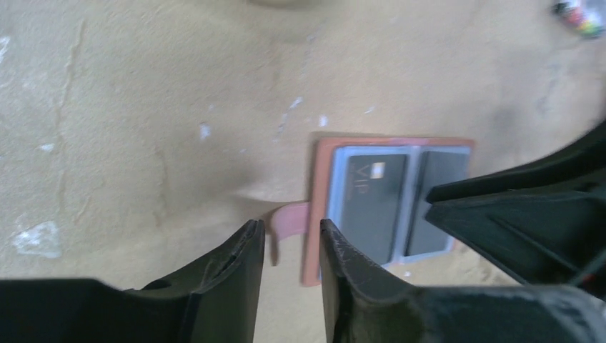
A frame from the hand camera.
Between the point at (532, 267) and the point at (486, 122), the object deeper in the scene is the point at (486, 122).
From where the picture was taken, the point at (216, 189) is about 16.6 cm away.
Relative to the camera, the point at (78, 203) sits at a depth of 13.6 cm.
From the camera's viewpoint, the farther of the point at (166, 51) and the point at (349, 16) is the point at (349, 16).
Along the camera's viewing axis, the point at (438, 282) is 30.0 cm out.
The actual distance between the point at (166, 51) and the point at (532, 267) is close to 22.9 cm.
